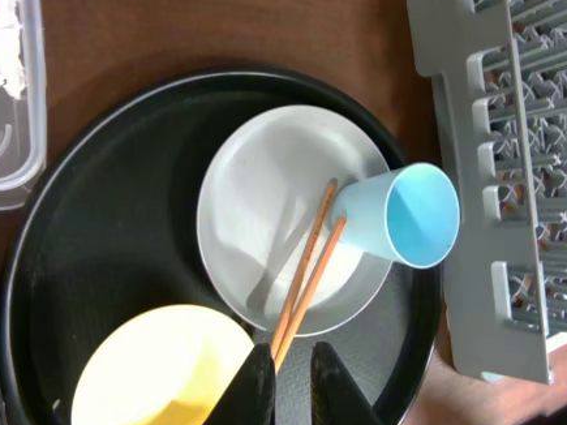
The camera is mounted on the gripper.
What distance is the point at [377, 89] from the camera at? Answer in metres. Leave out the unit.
0.409
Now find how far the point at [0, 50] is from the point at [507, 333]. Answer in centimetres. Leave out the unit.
44.3
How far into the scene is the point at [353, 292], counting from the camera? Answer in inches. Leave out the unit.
15.0
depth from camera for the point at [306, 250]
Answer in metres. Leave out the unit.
0.356
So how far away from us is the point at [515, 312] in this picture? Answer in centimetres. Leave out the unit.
38.3
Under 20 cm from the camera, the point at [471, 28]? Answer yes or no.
no
